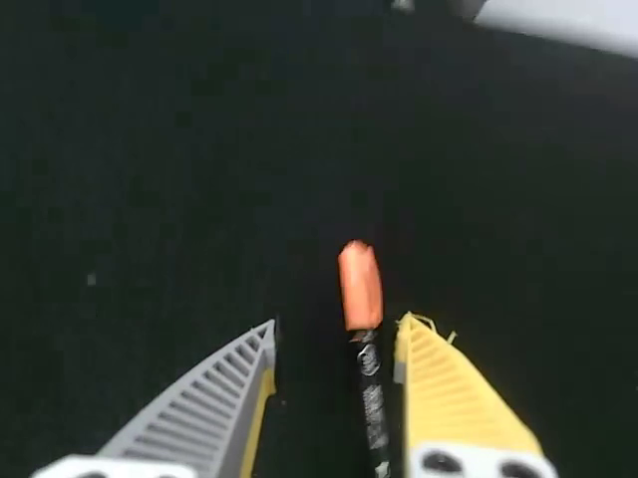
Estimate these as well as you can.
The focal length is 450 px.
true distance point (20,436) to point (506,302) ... 23.3 centimetres
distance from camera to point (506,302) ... 24.8 centimetres
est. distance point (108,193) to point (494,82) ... 25.2 centimetres
